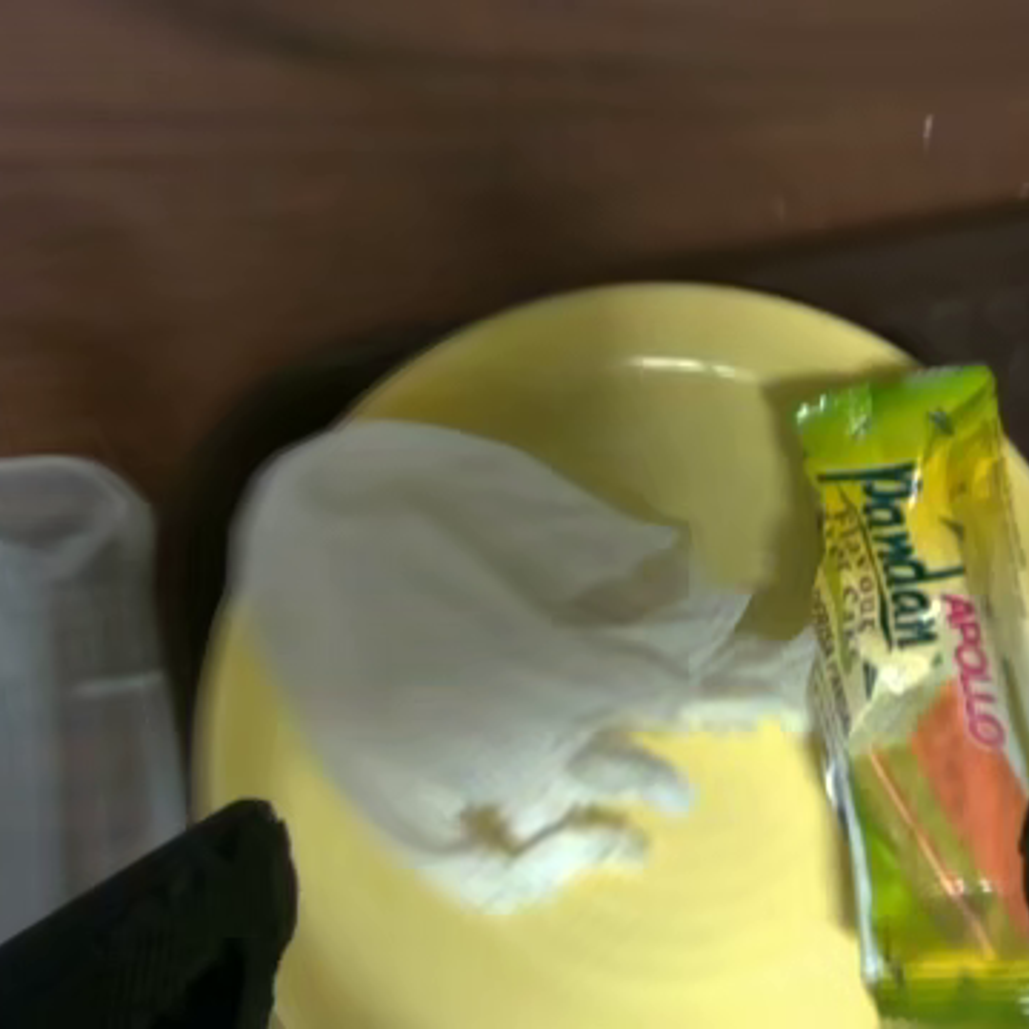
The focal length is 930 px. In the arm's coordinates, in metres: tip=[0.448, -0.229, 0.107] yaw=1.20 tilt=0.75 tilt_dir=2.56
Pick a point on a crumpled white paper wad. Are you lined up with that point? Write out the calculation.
Crumpled white paper wad: at (487, 673)
Spot straight below the gripper: (550, 808)
Offset right in the picture ≈ -0.015 m
Offset up in the picture ≈ 0.025 m
Picture right, in the arm's axes = (cos(yaw), sin(yaw)) = (cos(1.20), sin(1.20)) = (0.362, 0.932)
Picture up, in the arm's axes = (-sin(yaw), cos(yaw)) = (-0.932, 0.362)
Move = offset right * picture right + offset up * picture up = -0.015 * (0.362, 0.932) + 0.025 * (-0.932, 0.362) = (-0.029, -0.005) m
New position = tip + move = (0.448, -0.229) + (-0.029, -0.005) = (0.419, -0.234) m
Distance to move = sqrt((-0.029)^2 + (-0.005)^2) = 0.029 m
Lined up (within 0.02 m)? 0.029 >= 0.02, so no
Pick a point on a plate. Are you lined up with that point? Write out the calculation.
Plate: at (673, 375)
Spot straight below the gripper: (550, 808)
Offset right in the picture ≈ 0.025 m
Offset up in the picture ≈ 0.096 m
Picture right, in the arm's axes = (cos(yaw), sin(yaw)) = (cos(1.20), sin(1.20)) = (0.362, 0.932)
Picture up, in the arm's axes = (-sin(yaw), cos(yaw)) = (-0.932, 0.362)
Move = offset right * picture right + offset up * picture up = 0.025 * (0.362, 0.932) + 0.096 * (-0.932, 0.362) = (-0.080, 0.058) m
New position = tip + move = (0.448, -0.229) + (-0.080, 0.058) = (0.368, -0.171) m
Distance to move = sqrt((-0.080)^2 + 0.058^2) = 0.099 m
Lined up (within 0.02 m)? 0.099 >= 0.02, so no
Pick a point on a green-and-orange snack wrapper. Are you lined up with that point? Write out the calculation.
Green-and-orange snack wrapper: at (930, 687)
Spot straight below the gripper: (550, 808)
Offset right in the picture ≈ 0.078 m
Offset up in the picture ≈ 0.025 m
Picture right, in the arm's axes = (cos(yaw), sin(yaw)) = (cos(1.20), sin(1.20)) = (0.362, 0.932)
Picture up, in the arm's axes = (-sin(yaw), cos(yaw)) = (-0.932, 0.362)
Move = offset right * picture right + offset up * picture up = 0.078 * (0.362, 0.932) + 0.025 * (-0.932, 0.362) = (0.005, 0.082) m
New position = tip + move = (0.448, -0.229) + (0.005, 0.082) = (0.453, -0.147) m
Distance to move = sqrt(0.005^2 + 0.082^2) = 0.082 m
Lined up (within 0.02 m)? 0.082 >= 0.02, so no
